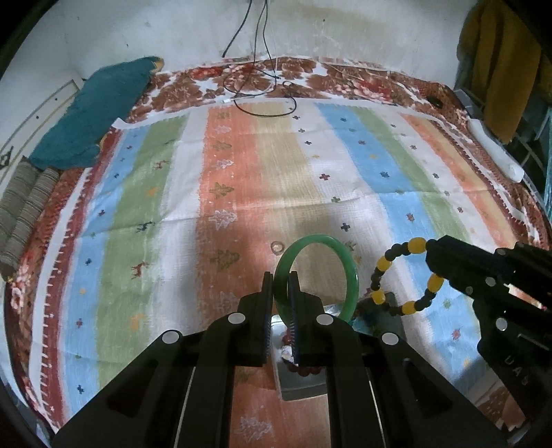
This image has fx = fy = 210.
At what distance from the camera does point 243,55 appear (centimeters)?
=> 68.7
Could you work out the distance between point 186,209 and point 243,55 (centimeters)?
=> 79.9
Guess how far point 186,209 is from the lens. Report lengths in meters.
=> 0.331
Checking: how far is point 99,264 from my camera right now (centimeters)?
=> 26.4
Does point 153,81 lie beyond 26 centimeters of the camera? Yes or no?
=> Yes.
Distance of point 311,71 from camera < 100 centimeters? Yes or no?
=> Yes.
